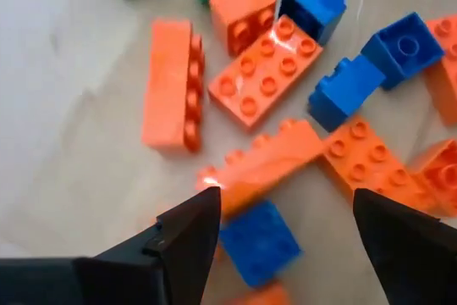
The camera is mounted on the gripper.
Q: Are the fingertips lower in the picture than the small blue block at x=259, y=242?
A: no
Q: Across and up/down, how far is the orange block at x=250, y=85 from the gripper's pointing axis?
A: left by 2 cm / up by 4 cm
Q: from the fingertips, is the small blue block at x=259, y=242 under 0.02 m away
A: no
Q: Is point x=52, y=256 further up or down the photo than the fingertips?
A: down
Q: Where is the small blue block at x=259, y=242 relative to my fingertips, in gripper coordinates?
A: left by 1 cm / down by 3 cm / forward by 2 cm
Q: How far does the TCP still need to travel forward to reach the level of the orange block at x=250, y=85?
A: ~6 cm
